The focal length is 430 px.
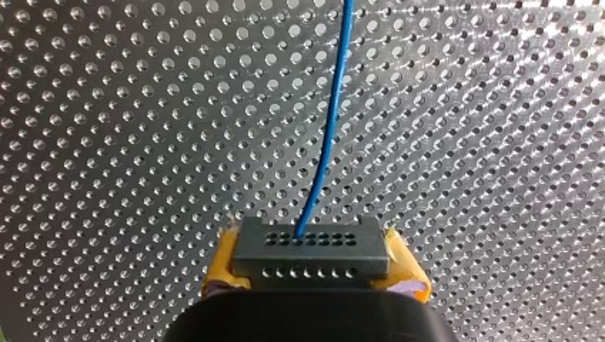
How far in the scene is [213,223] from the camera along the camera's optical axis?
15.92 inches

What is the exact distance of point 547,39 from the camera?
33.9 centimetres

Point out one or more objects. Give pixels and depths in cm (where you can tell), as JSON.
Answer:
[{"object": "dark grey rectangular connector", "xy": [311, 250]}, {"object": "perforated metal table", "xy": [107, 143], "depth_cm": 36.6}]

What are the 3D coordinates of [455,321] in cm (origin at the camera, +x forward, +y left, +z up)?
(47.0, -16.5, -15.1)

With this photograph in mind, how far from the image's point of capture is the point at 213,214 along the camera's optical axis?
1.312 ft

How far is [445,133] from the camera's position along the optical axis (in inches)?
14.65

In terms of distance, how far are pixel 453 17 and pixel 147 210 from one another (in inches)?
12.03

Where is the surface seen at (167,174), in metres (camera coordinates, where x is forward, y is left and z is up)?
(0.380, 0.121, 0.007)

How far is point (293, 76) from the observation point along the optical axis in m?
0.34

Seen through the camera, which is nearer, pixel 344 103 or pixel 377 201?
pixel 344 103

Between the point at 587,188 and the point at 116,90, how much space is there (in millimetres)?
425

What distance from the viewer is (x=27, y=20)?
1.048ft

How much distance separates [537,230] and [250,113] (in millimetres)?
298

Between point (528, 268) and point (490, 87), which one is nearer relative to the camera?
point (490, 87)

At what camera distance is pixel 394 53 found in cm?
34.0

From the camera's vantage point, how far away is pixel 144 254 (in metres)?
0.42

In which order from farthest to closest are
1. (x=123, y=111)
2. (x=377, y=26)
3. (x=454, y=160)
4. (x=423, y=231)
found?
(x=423, y=231)
(x=454, y=160)
(x=123, y=111)
(x=377, y=26)

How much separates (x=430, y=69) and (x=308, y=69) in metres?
0.10
